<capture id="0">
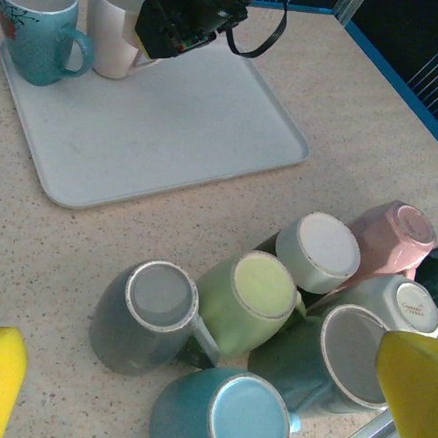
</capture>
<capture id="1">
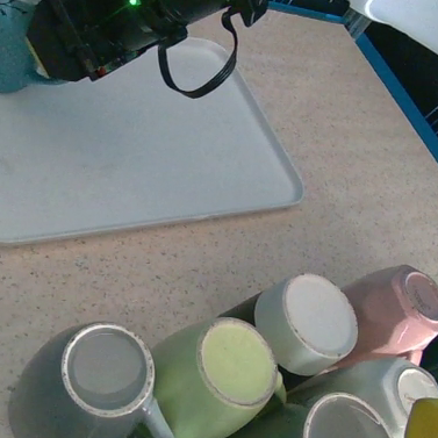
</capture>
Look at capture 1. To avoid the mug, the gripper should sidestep right.
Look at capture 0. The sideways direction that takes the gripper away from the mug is right.
